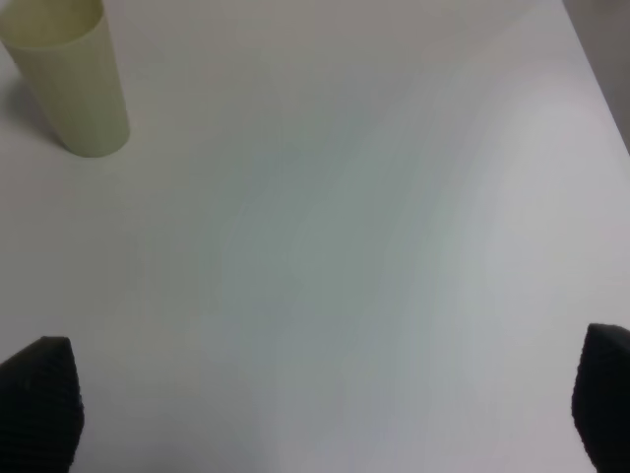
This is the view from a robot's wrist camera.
distance camera the surface at [536, 29]
Answer: About 63.8 centimetres
Judging from the image, how far is the surface at [536, 29] from the surface at [226, 410]?
Answer: About 51.3 centimetres
distance camera the surface at [103, 184]
Answer: About 45.9 centimetres
Depth estimate for the surface at [171, 200], please.
Answer: About 45.6 centimetres
Does the surface at [91, 456] or the surface at [606, 188] sit farther from the camera?
Answer: The surface at [606, 188]
depth of the surface at [224, 425]
Answer: About 35.5 centimetres
What is the distance between the surface at [103, 184] and the surface at [606, 188], measured point to point?
Answer: About 40.5 centimetres
How far off is the surface at [171, 200] from the surface at [224, 425]?
Answer: About 18.0 centimetres
